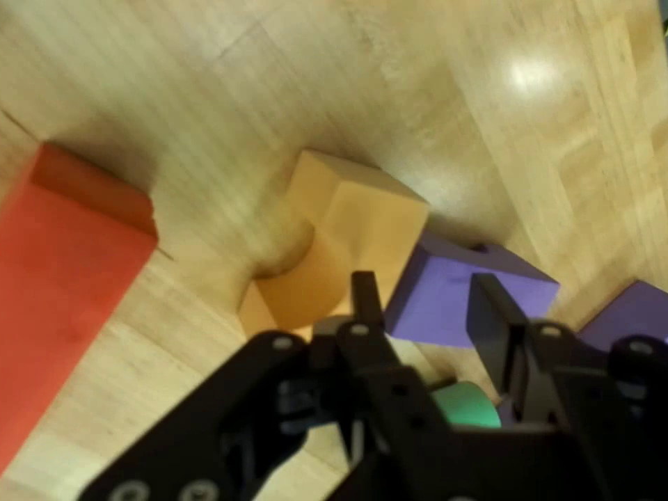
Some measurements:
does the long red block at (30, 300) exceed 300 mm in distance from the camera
No
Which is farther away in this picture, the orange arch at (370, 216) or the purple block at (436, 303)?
Of the orange arch at (370, 216) and the purple block at (436, 303), the one farther from the camera is the purple block.
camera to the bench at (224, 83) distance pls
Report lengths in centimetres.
The bench at (224, 83) sits 16.7 cm from the camera.
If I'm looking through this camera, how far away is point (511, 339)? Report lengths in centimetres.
Point (511, 339) lies at roughly 13.2 cm from the camera.
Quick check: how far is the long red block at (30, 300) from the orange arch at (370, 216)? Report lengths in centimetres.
The estimated distance from the orange arch at (370, 216) to the long red block at (30, 300) is 10.1 cm.
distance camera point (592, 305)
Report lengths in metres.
The estimated depth of point (592, 305) from the camera is 0.301 m.
